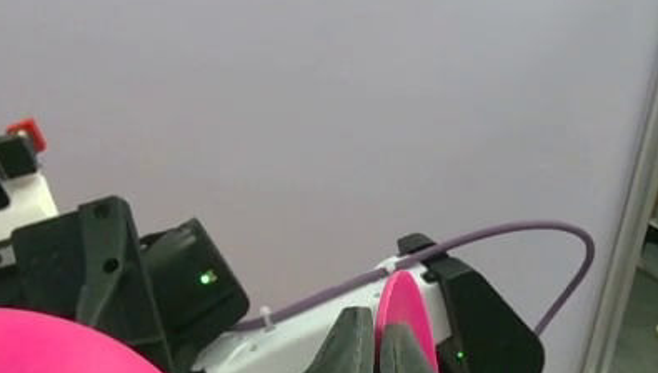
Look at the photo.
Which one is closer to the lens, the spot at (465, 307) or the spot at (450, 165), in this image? The spot at (465, 307).
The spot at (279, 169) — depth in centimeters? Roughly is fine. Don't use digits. Eighty-four centimetres.
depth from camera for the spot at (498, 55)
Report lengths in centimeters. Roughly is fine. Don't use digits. Eighty-four centimetres.
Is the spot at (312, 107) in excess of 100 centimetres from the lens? No.
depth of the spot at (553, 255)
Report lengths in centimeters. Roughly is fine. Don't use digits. Ninety-one centimetres.
